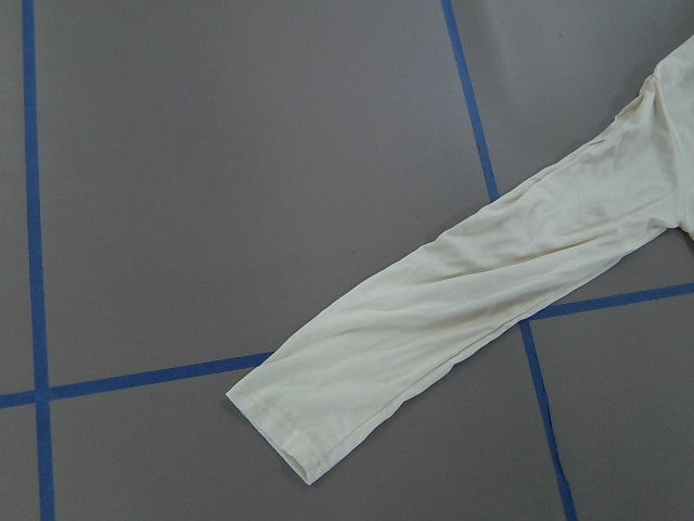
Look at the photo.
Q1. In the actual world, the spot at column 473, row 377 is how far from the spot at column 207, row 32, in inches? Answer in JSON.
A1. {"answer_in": 15.6}

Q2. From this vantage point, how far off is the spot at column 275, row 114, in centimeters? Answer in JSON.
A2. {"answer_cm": 46.3}

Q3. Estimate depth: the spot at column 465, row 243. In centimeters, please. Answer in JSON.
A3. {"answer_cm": 45.7}

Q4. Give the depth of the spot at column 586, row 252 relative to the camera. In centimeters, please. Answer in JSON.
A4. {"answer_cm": 47.0}

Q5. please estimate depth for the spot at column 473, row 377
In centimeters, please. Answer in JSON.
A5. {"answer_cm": 43.6}

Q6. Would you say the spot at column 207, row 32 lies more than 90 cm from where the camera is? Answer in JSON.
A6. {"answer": false}

